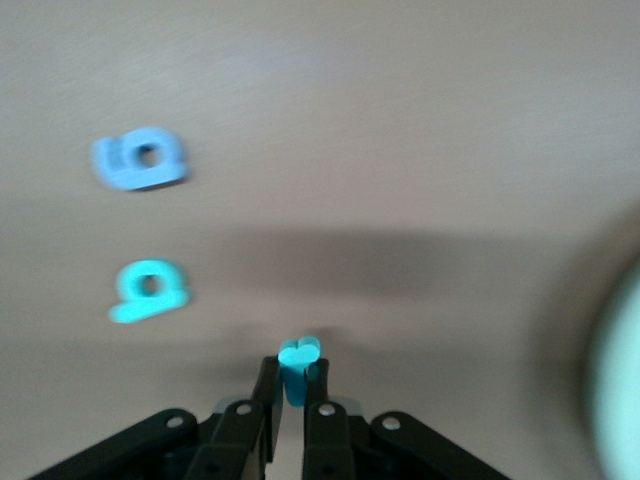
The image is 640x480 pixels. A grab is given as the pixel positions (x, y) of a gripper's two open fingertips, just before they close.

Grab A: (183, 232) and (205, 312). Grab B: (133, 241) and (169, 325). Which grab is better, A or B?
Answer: B

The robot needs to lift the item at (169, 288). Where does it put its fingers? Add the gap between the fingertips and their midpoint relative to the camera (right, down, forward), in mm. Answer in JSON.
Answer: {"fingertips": [[126, 239], [165, 331]], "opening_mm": 46, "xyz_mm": [-81, 21, 177]}

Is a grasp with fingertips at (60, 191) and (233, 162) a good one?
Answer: Yes

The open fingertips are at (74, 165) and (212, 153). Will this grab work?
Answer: Yes

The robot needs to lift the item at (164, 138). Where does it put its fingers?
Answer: [[129, 107], [156, 211]]

